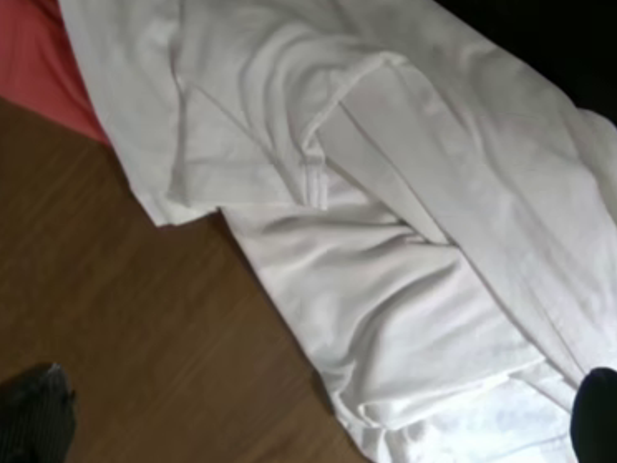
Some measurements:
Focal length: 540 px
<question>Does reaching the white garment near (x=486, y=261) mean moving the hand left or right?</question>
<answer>Right</answer>
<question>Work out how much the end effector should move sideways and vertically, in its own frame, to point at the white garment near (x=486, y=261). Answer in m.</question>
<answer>Right 0.084 m, down 0.076 m</answer>
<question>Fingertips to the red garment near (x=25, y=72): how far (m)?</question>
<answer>0.270 m</answer>
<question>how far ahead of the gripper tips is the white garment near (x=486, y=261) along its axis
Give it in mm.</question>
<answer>169 mm</answer>
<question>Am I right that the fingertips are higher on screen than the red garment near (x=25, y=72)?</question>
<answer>No</answer>
